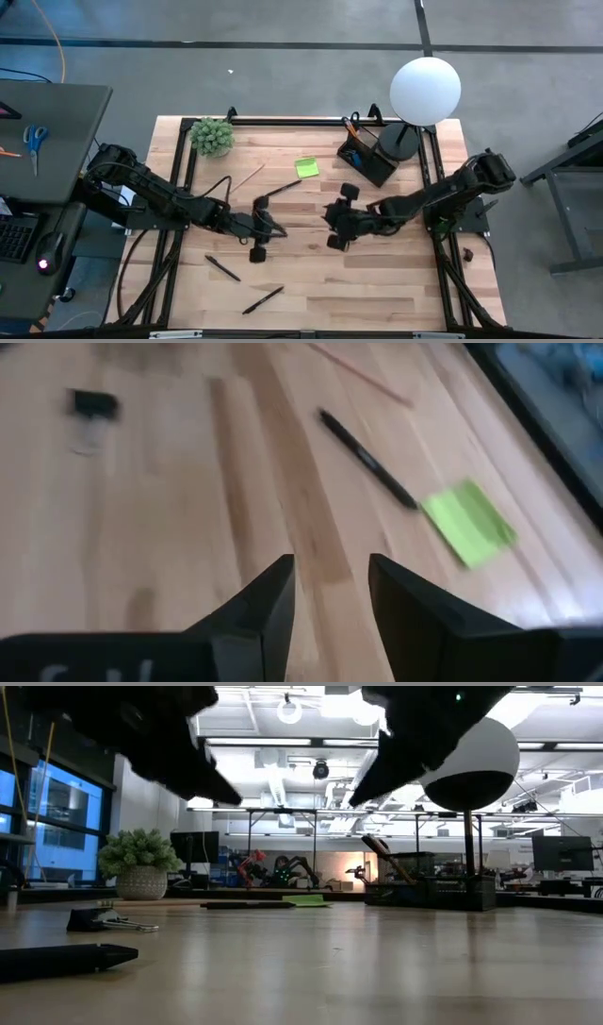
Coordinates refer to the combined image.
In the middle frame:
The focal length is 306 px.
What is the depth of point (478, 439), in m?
0.371
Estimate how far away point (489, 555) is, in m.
0.289
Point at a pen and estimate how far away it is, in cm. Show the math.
Position in the image: (367, 462)
Edge pixels: (320, 410), (415, 508)
Size in pixels = sqrt((415 - 320)^2 + (508 - 410)^2) = 136 px
Real size ≈ 13.7 cm
Depth = focal length * real size / size in pixels = 306 * 13.7 / 136 = 30.8 cm
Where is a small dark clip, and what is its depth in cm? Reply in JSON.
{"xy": [94, 404], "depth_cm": 24.3}
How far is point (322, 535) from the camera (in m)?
0.252
